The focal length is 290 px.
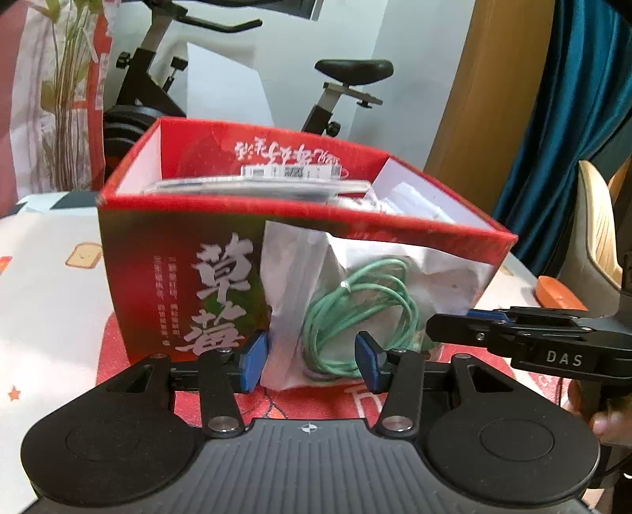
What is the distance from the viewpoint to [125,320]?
5.42 inches

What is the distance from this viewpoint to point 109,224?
0.347 ft

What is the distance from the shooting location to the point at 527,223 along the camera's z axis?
29.80 inches

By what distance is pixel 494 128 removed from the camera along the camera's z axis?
674 millimetres

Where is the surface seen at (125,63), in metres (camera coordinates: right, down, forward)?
(-0.529, -0.584, 0.570)

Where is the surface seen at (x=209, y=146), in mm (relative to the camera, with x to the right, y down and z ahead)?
(-114, -137, 302)

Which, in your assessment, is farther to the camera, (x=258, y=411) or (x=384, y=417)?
(x=258, y=411)

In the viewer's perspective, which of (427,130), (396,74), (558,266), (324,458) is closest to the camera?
(324,458)

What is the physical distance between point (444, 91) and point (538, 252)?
53.9 cm

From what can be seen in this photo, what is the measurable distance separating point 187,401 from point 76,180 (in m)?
0.613

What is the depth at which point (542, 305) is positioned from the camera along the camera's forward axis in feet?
1.338

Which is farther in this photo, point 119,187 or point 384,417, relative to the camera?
point 119,187

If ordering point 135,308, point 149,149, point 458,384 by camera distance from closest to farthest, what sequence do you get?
point 458,384 → point 135,308 → point 149,149

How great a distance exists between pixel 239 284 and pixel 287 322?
0.032 m

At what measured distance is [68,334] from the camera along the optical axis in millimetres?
172

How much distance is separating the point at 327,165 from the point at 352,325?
26.2 centimetres

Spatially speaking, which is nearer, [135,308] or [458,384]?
[458,384]

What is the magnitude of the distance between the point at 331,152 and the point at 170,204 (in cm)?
28.7

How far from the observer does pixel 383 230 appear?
0.159 m

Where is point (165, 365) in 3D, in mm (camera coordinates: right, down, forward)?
(-49, 33, 87)

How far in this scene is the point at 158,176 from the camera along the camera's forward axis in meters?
0.265

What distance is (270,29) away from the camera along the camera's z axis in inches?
33.56

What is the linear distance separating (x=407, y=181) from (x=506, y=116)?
65.0 cm
